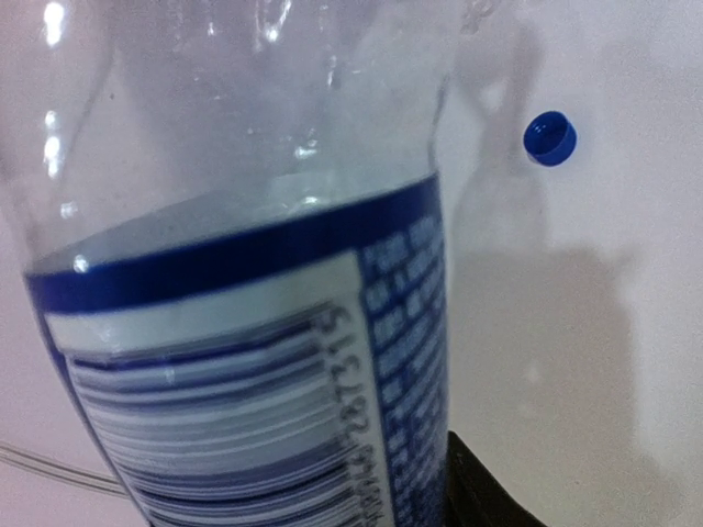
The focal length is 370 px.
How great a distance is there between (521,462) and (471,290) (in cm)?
10.0

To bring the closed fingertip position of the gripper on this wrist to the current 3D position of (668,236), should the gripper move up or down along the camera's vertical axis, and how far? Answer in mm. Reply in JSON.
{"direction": "up", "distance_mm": 61}

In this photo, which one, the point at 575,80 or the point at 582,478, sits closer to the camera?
the point at 582,478

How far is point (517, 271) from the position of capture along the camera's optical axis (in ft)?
0.605

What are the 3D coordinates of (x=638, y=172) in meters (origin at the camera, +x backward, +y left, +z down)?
(-0.137, -0.136, -0.040)

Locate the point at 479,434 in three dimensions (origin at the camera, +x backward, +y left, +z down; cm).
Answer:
(-16.6, -6.6, 8.9)

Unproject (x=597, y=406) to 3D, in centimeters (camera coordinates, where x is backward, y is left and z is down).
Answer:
(-12.3, -10.2, 6.2)

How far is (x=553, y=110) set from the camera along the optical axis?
193 mm

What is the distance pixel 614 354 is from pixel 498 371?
0.062 metres

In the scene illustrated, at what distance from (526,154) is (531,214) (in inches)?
1.64

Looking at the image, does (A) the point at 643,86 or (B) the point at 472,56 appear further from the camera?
(B) the point at 472,56

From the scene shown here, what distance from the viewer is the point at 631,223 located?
0.444ft

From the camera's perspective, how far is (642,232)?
129 mm

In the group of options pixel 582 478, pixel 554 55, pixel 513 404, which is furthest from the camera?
pixel 554 55

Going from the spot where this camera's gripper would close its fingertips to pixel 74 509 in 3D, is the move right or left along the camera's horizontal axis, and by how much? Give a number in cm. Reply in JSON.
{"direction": "left", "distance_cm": 52.5}

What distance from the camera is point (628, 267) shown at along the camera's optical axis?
0.131 meters

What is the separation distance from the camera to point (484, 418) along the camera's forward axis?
0.168 meters

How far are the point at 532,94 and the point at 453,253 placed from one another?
0.394ft

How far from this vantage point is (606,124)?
158 mm

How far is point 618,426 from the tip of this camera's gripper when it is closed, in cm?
10.9

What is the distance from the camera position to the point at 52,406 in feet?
1.660

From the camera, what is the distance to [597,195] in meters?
0.155

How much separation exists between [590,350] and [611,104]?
13.1 cm

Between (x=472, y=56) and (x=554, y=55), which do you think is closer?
(x=554, y=55)

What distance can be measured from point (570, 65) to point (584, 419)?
205mm

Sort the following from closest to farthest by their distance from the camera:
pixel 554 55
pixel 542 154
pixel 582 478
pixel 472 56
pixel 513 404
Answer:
pixel 582 478
pixel 513 404
pixel 542 154
pixel 554 55
pixel 472 56

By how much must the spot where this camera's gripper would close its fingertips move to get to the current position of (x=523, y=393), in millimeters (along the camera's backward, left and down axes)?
(-63, -82, 12)
